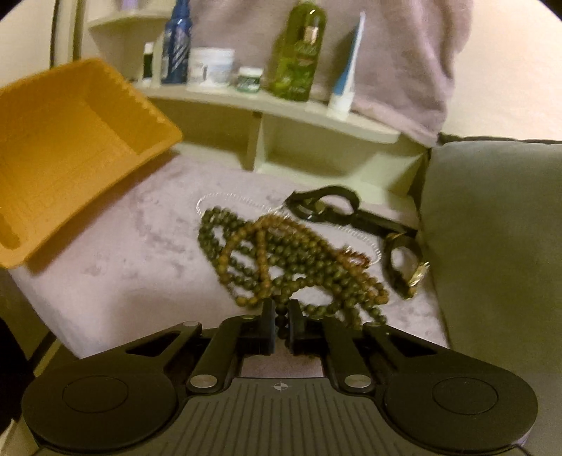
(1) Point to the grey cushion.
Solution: column 491, row 227
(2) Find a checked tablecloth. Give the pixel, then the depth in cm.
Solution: Not found.
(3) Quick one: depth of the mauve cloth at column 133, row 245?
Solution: 20 centimeters.
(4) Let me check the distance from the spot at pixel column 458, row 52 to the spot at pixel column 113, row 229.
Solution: 46 centimeters.
